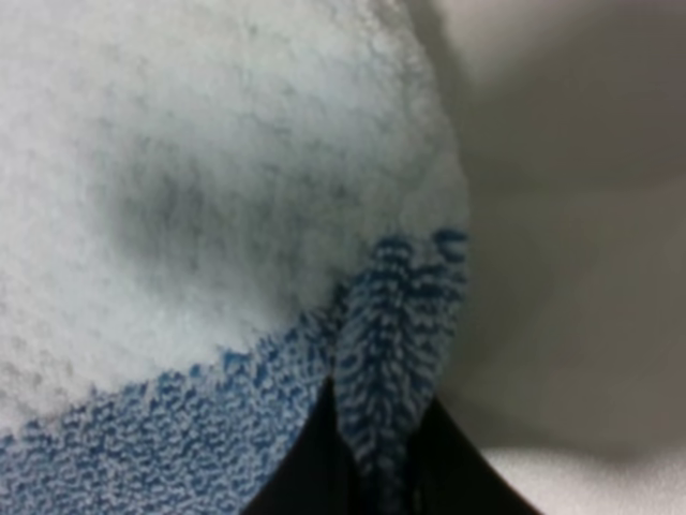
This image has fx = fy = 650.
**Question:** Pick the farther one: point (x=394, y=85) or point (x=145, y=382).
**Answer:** point (x=145, y=382)

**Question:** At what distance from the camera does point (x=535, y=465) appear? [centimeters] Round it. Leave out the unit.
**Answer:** 12

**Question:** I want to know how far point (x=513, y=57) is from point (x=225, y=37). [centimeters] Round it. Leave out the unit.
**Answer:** 5

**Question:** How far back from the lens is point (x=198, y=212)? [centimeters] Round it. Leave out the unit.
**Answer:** 12

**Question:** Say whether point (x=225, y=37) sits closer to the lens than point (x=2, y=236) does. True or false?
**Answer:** true

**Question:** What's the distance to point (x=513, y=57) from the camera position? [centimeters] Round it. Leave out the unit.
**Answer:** 11

